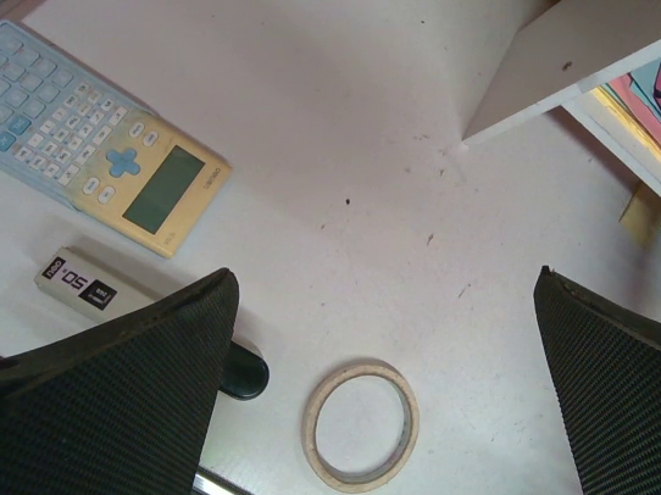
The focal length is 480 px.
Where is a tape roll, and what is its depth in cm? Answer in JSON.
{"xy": [343, 482], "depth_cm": 35.0}
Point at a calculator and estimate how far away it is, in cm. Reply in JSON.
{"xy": [85, 144], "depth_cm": 30.3}
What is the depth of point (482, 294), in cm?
43.7
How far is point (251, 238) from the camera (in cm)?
35.5
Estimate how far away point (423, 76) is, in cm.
44.6
